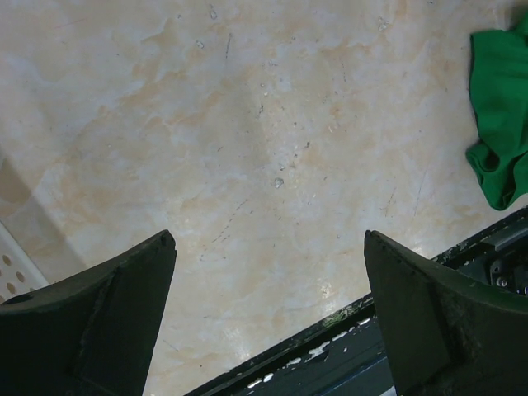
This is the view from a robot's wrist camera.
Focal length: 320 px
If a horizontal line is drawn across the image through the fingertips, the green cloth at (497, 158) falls above it.
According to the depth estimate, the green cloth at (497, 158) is 13.6 inches from the camera.
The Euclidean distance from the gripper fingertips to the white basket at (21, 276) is 8.3 inches.
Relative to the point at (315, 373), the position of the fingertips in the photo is higher.
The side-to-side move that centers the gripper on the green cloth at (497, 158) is 9.7 inches to the right.
